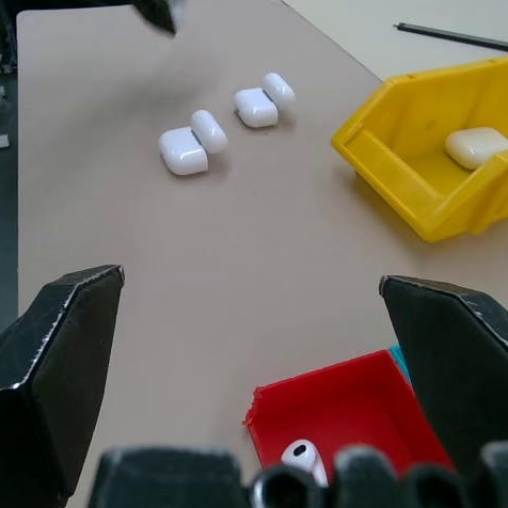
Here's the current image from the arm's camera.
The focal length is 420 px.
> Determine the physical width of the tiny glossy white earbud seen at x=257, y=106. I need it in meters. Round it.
0.05
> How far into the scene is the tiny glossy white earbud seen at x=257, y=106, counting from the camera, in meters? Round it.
0.37
